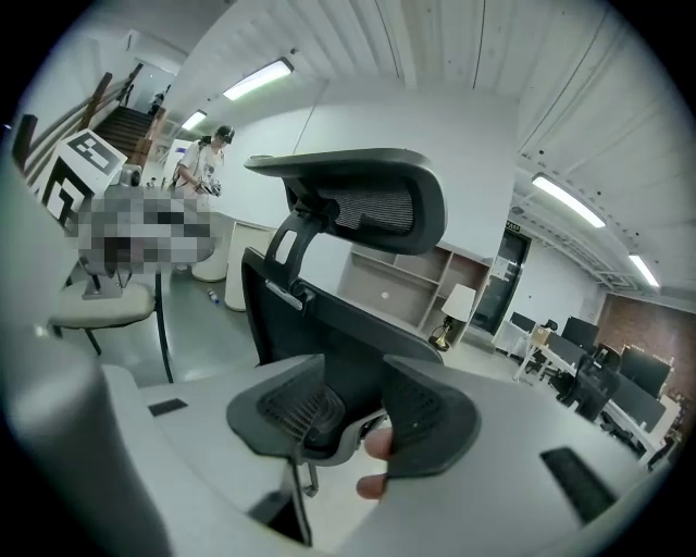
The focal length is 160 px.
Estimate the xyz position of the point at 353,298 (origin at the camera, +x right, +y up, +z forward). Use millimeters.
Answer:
(12, -156, 1222)

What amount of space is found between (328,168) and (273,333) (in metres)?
0.447

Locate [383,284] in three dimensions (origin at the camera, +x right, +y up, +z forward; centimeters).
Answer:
(21.9, -4.7, 114.9)

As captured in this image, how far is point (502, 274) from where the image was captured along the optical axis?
9.552 feet

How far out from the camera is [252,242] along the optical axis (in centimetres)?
115.4

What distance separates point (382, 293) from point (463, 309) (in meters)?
0.547

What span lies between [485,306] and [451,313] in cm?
346.4

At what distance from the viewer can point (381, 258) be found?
110.5 centimetres

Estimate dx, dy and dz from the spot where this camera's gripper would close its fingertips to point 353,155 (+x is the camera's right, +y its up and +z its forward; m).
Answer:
(0.008, 0.156, 0.013)

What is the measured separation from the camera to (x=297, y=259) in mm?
206

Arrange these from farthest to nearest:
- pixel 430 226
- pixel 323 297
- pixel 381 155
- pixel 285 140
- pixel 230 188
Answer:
pixel 230 188 > pixel 285 140 > pixel 323 297 > pixel 430 226 > pixel 381 155

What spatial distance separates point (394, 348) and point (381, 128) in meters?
1.591

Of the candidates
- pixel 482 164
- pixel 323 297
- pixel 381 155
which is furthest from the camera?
pixel 482 164

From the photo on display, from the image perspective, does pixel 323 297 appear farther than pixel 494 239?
No

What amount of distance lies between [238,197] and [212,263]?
36.42 inches

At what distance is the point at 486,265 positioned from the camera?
832 millimetres

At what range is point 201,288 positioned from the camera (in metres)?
1.255

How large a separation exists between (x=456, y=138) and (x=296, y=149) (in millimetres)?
1448

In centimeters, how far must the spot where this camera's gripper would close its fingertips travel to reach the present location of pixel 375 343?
12.3

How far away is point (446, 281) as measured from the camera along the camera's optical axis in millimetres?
951

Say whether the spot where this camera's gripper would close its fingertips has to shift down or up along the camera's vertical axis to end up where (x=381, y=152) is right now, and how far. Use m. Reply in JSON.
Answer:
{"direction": "up", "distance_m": 0.155}

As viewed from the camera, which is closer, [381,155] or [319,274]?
[381,155]

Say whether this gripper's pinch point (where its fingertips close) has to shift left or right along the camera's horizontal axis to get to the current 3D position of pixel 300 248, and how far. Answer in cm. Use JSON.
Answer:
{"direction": "left", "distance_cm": 6.0}

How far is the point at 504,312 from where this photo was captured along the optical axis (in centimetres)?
288.7

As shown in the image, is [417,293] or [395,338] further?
[417,293]

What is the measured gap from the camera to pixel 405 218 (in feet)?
0.695

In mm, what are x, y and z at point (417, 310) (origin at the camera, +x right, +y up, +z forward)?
(439, -222, 1062)
